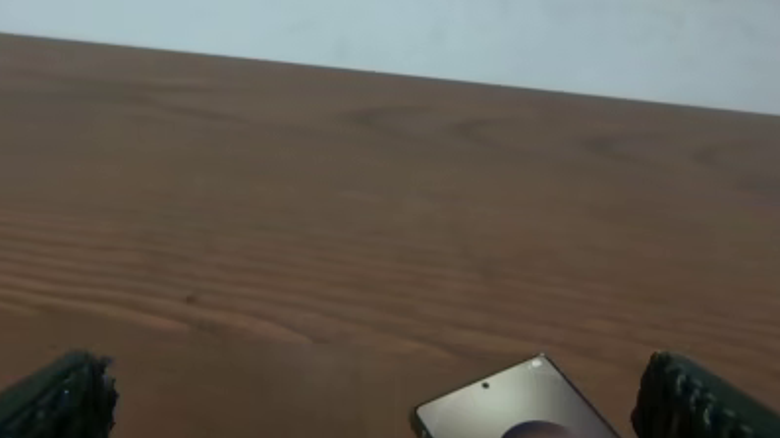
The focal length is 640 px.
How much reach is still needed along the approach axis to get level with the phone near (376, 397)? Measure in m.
0.150

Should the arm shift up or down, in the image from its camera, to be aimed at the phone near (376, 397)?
down

